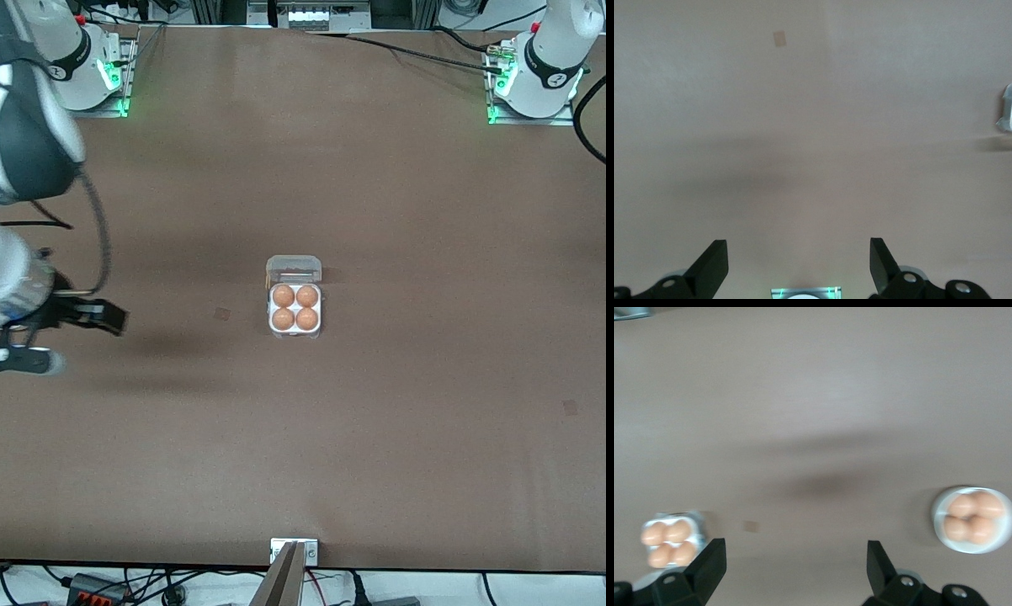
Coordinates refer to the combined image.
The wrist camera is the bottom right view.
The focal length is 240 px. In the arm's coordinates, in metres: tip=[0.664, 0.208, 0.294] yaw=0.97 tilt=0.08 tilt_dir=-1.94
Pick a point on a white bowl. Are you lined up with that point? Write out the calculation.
White bowl: at (972, 521)
Going straight down, the gripper lands at: (820, 467)
Offset right in the image: about 0.269 m
Offset up in the image: about -0.090 m
Image right, in the arm's axes = (cos(yaw), sin(yaw)) = (cos(0.97), sin(0.97)) = (0.565, 0.825)
Image up, in the arm's axes = (-sin(yaw), cos(yaw)) = (-0.825, 0.565)
Move = offset right * image right + offset up * image up = 0.269 * (0.565, 0.825) + (-0.090) * (-0.825, 0.565) = (0.226, 0.171) m
New position = tip + move = (0.664, 0.208) + (0.226, 0.171) = (0.890, 0.379) m
Length of the move = sqrt(0.226^2 + 0.171^2) = 0.283 m
Lined up (within 0.02 m)? 0.283 >= 0.02, so no
